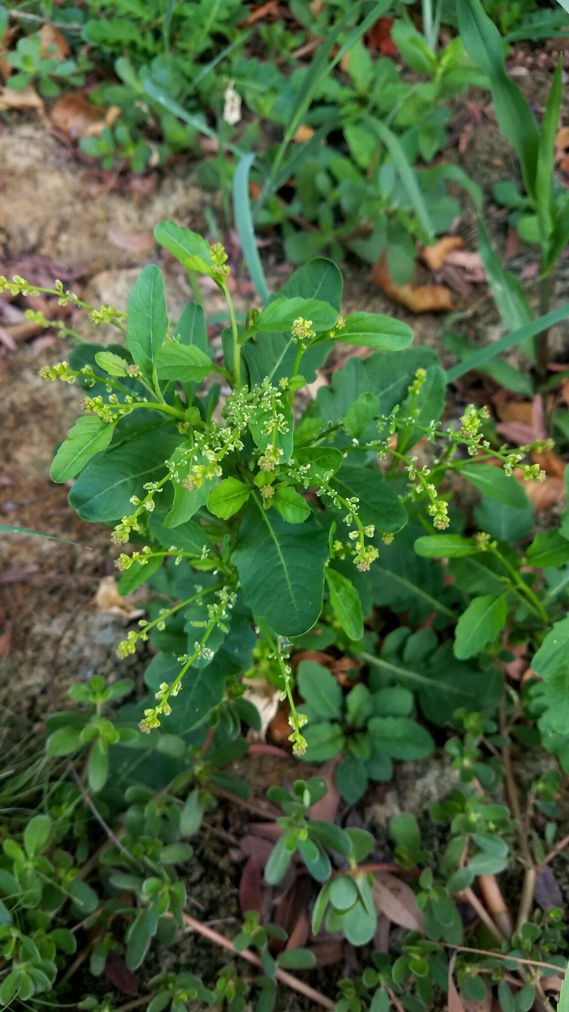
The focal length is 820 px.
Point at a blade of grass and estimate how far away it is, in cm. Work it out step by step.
Position in the image: (247, 227)
Endpoints: (243, 156), (263, 304)
Size in pixels = sqrt((263 - 243)^2 + (304 - 156)^2) = 149 px
Actual size: about 7.9 cm
Distance = focal length * actual size / size in pixels = 820 * 7.9 / 149 = 43.5 cm
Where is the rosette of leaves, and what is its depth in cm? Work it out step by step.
Position in the image: (358, 729)
Endpoints: (298, 687), (423, 758)
Size in pixels = sqrt((423 - 298)^2 + (758 - 687)^2) = 144 px
Actual size: about 7.2 cm
Distance = focal length * actual size / size in pixels = 820 * 7.2 / 144 = 41.0 cm
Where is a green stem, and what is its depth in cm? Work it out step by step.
Position in the image: (234, 339)
Endpoints: (226, 284), (238, 389)
Size in pixels = sqrt((238 - 226)^2 + (389 - 284)^2) = 106 px
Actual size: about 4.2 cm
Distance = focal length * actual size / size in pixels = 820 * 4.2 / 106 = 32.5 cm
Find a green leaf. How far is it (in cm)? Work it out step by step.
Position in the image: (548, 154)
Endpoints: (542, 241), (560, 57)
Size in pixels = sqrt((560 - 542)^2 + (241 - 57)^2) = 185 px
Actual size: about 9.4 cm
Distance = focal length * actual size / size in pixels = 820 * 9.4 / 185 = 41.7 cm
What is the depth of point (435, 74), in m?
0.488
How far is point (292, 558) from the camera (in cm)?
29.9
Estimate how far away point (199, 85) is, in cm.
57.3
